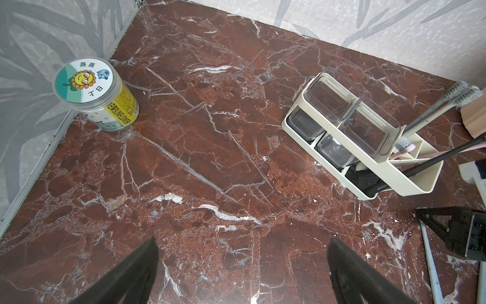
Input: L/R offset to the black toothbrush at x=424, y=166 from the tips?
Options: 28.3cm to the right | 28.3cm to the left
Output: 28.3cm to the right
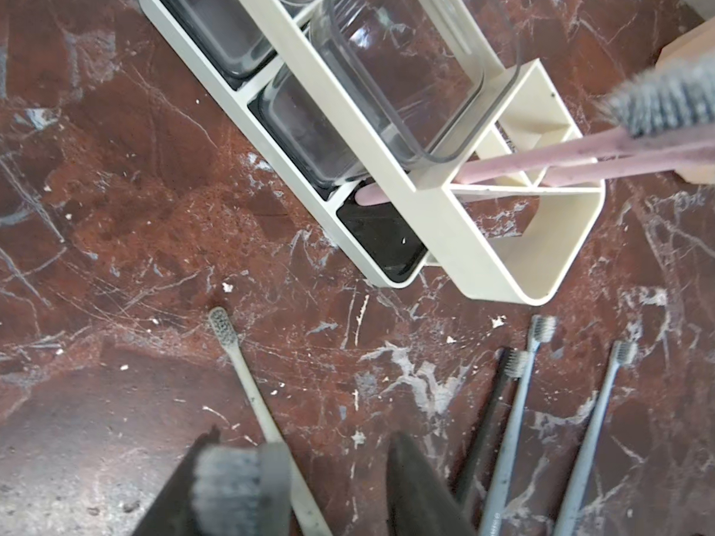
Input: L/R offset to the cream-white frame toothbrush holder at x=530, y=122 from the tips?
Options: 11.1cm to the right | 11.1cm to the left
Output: 11.1cm to the right
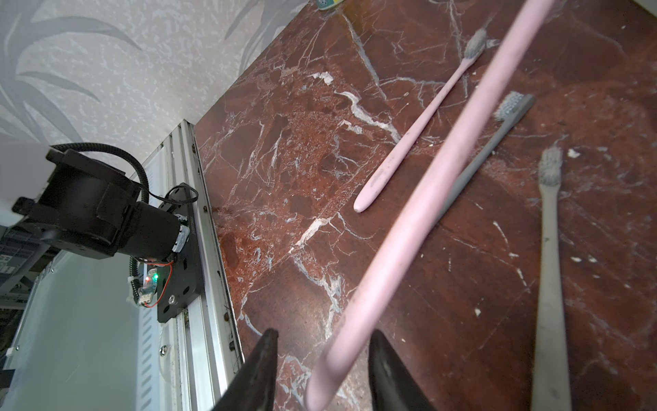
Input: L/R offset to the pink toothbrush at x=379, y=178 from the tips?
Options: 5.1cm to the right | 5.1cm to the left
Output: 5.1cm to the right
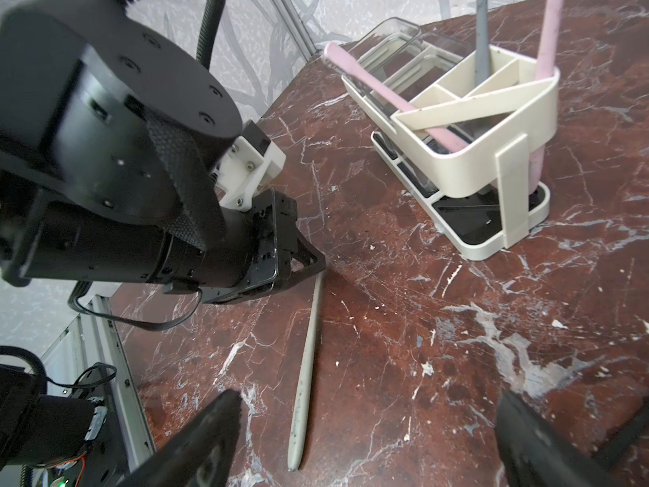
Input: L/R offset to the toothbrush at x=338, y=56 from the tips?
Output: 1.9cm to the left
